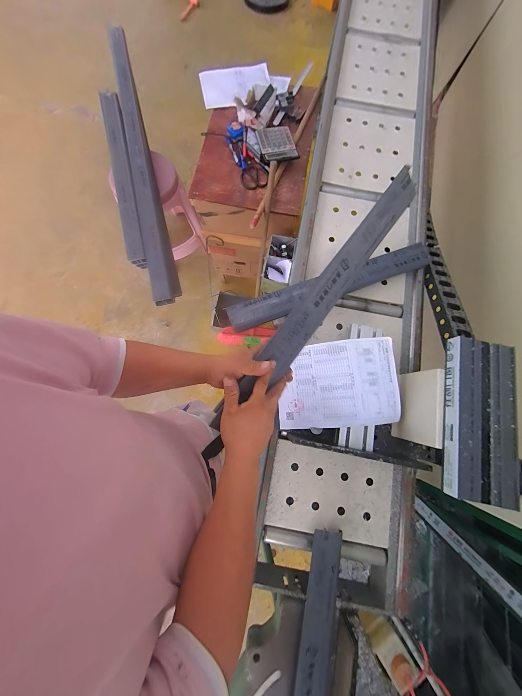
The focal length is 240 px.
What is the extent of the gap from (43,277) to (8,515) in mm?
1990

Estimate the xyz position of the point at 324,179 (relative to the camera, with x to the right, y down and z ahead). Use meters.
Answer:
(0.217, -0.579, 0.809)

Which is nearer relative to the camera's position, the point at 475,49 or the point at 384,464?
the point at 384,464

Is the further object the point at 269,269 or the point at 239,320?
the point at 269,269

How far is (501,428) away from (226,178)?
1.100 meters

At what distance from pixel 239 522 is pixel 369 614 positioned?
606 millimetres

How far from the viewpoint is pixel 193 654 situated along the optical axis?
235 millimetres

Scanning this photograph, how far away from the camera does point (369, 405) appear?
56.4 centimetres

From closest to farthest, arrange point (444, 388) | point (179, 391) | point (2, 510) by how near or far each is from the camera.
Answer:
point (2, 510) → point (444, 388) → point (179, 391)

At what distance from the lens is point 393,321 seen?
711 mm

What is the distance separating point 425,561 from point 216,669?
1.488 m

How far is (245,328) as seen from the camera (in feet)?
2.182

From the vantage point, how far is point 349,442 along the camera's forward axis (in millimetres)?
546

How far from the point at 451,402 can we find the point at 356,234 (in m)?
0.377

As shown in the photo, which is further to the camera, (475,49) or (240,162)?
(475,49)

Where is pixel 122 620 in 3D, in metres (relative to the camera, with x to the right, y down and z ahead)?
(-0.116, 0.228, 0.196)

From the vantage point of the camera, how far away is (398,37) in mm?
964

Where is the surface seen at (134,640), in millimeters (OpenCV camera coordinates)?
(-107, 248, 200)

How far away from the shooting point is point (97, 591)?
7.52 inches

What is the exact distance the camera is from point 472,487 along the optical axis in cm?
41.8

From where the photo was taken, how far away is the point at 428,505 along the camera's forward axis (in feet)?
3.765

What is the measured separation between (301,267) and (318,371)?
1.083 feet

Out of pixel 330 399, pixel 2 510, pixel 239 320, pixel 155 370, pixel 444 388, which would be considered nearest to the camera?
pixel 2 510
